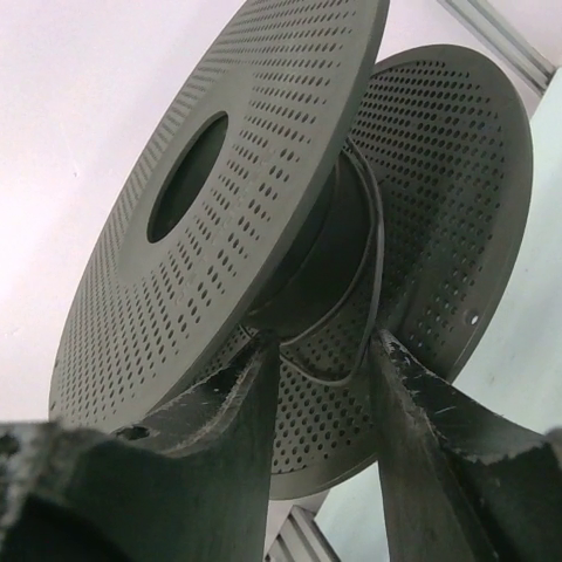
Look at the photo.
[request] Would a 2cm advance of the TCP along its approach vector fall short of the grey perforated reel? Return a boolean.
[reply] false
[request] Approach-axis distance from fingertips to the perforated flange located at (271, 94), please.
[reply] 5cm
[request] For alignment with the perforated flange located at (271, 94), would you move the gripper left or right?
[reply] left
